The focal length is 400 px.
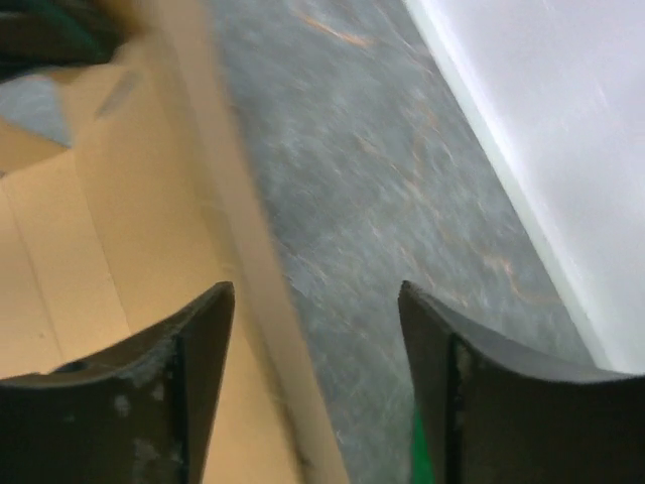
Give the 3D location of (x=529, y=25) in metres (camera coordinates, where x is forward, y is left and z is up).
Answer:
(0.346, -0.186, 0.193)

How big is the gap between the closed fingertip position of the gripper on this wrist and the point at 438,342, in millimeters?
59

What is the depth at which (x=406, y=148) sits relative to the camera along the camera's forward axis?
39.5cm

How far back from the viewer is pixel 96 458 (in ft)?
0.199

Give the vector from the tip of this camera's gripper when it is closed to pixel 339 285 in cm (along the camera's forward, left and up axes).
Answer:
(21.4, -1.9, -2.1)

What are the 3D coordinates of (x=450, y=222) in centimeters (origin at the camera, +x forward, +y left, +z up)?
(40.3, -13.3, 2.1)

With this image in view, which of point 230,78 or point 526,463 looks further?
point 230,78

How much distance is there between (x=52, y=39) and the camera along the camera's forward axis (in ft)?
0.374

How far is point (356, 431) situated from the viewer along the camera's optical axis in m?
0.357

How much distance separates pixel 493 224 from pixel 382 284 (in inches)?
5.70

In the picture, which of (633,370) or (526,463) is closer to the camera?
(526,463)

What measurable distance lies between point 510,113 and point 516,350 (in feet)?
1.282

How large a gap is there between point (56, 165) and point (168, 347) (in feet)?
0.941

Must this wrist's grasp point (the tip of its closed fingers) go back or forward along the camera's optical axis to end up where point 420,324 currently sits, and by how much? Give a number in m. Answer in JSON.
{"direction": "back", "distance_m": 0.031}

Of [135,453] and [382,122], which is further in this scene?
[382,122]

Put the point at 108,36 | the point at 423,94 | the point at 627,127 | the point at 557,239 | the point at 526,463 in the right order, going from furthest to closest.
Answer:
the point at 557,239 > the point at 423,94 > the point at 627,127 > the point at 108,36 > the point at 526,463

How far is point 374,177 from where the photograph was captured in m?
0.382

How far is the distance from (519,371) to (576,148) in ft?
1.255

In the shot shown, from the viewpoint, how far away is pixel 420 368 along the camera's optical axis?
0.389 feet

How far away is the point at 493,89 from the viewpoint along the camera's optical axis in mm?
408

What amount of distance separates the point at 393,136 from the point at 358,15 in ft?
0.415

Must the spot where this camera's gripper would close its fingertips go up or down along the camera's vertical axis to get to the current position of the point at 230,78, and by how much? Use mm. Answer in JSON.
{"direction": "up", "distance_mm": 165}

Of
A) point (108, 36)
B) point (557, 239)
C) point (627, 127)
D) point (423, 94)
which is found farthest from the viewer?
point (557, 239)

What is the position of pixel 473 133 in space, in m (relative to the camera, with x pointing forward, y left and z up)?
(0.419, -0.163, 0.117)

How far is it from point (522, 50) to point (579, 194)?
151 mm

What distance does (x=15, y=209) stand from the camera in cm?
29.3

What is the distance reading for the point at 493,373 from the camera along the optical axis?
0.232 ft
